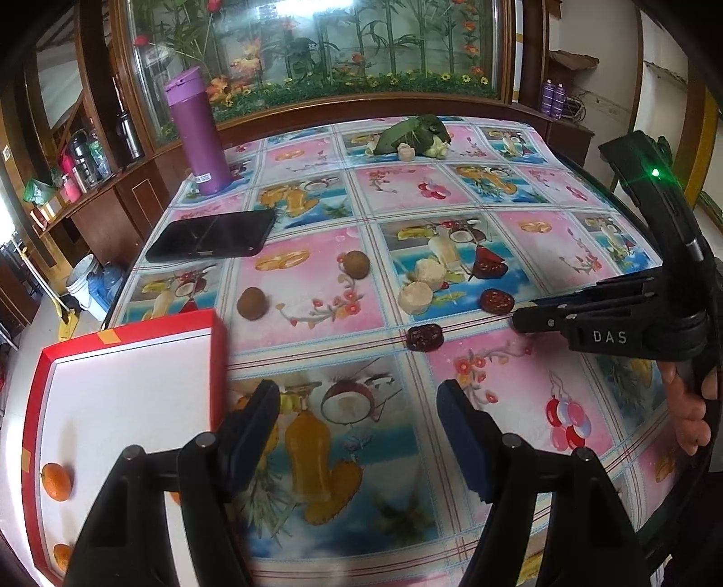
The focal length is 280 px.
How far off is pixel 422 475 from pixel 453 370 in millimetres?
74

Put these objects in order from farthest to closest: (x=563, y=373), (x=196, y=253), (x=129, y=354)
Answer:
(x=196, y=253)
(x=129, y=354)
(x=563, y=373)

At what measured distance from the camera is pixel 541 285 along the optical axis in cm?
21.9

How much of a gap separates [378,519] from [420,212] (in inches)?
11.42

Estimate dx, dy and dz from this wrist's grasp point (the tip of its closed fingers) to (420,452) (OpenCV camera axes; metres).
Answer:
(0.038, 0.049, 0.017)

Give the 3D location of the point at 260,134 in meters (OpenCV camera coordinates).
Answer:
(-0.430, -0.785, 0.999)

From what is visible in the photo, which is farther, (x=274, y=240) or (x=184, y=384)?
(x=274, y=240)

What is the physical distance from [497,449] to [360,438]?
0.339ft

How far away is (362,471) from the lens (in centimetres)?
14.4

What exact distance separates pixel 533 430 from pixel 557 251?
210mm

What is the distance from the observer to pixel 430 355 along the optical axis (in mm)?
188

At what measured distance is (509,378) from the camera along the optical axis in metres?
0.170

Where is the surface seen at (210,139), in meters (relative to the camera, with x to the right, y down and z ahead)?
(-0.228, -0.268, 0.327)

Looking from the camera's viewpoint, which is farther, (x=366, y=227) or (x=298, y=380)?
(x=366, y=227)

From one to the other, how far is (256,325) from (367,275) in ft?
0.337

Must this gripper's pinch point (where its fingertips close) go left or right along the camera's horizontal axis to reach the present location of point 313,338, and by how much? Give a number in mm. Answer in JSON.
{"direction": "left", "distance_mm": 32}

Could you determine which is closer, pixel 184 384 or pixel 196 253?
pixel 184 384

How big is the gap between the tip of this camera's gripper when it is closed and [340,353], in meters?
0.066

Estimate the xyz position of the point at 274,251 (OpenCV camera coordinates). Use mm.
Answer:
(-84, -61, 269)

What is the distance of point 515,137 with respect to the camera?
446 mm

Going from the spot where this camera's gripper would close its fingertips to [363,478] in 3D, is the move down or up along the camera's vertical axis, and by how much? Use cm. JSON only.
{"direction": "down", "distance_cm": 6.2}

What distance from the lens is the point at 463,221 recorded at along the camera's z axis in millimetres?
279

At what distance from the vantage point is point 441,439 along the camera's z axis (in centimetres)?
15.2

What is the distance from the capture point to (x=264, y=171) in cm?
41.2

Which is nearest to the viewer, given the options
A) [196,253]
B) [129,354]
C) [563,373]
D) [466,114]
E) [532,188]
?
[563,373]

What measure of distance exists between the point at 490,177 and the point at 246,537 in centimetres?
50.0

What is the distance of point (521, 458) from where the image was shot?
62 mm
